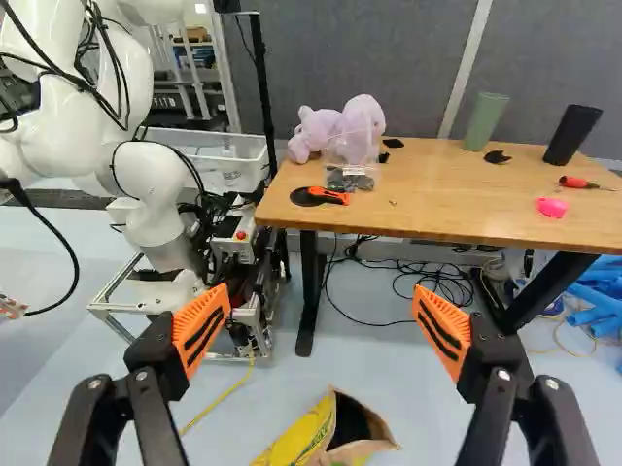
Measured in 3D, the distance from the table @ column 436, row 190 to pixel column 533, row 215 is 22 centimetres.
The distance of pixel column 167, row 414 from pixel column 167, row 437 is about 1 centimetre.
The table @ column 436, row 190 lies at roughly 61 centimetres from the camera.
